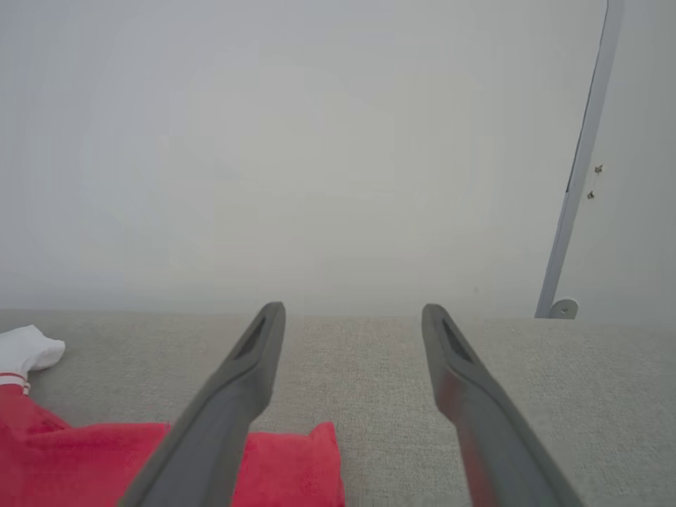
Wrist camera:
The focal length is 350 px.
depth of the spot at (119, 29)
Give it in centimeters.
About 40 cm.
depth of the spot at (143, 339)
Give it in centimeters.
About 37 cm.
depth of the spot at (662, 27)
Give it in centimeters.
About 39 cm.
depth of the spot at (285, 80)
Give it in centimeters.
About 42 cm.
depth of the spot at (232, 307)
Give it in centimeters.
About 57 cm.
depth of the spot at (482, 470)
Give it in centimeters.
About 6 cm.
